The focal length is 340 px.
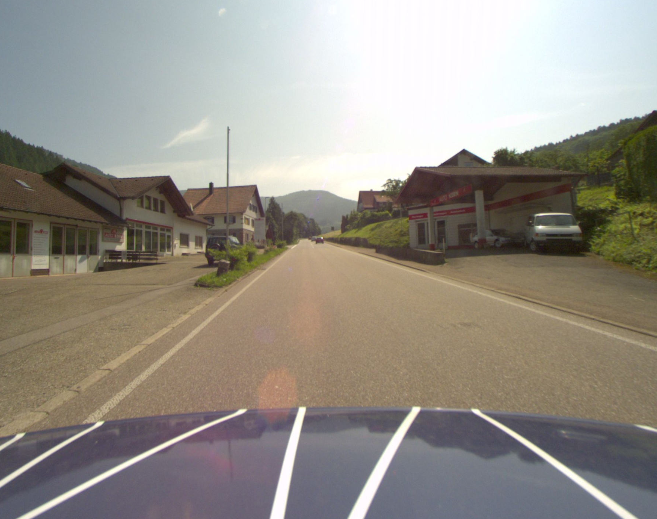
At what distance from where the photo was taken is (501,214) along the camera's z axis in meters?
26.3

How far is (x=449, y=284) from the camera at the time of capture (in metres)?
11.0

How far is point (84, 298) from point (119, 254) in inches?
592

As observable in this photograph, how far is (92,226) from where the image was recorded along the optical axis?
70.9 ft

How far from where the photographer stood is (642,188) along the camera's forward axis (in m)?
17.6

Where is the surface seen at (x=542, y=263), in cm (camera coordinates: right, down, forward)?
(837, 12, 1408)

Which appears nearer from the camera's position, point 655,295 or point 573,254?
point 655,295

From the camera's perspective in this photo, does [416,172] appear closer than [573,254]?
No

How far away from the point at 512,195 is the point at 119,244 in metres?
29.8

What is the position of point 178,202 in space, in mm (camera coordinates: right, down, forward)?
(-14964, -5694, 32047)

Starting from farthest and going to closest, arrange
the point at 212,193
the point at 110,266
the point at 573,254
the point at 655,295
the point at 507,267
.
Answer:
the point at 212,193 > the point at 110,266 > the point at 573,254 > the point at 507,267 > the point at 655,295

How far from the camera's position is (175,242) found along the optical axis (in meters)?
33.2

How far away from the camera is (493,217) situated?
93.0 ft

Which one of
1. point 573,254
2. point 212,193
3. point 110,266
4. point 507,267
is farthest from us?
point 212,193

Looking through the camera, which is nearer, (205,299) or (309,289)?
(205,299)

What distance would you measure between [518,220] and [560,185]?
432 centimetres

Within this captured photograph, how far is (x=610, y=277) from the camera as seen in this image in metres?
11.0

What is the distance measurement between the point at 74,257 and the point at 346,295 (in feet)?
64.6

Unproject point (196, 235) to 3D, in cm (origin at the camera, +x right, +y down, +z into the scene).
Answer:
(-1561, -287, 3843)

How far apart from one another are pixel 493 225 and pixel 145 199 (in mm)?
29306

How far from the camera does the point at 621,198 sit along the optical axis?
68.6ft

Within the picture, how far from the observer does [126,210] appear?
82.6ft

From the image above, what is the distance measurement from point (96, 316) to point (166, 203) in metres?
27.0
